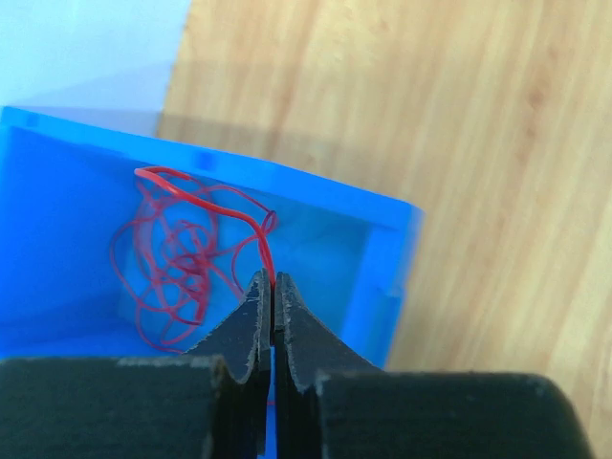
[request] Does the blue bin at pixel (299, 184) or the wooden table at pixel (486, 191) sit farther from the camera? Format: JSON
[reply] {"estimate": "wooden table"}
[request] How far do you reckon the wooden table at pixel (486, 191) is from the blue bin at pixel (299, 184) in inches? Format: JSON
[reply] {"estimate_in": 4.5}
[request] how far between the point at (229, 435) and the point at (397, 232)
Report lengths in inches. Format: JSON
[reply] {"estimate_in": 5.9}
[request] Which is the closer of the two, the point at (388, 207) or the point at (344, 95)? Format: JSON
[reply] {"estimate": "point at (388, 207)"}
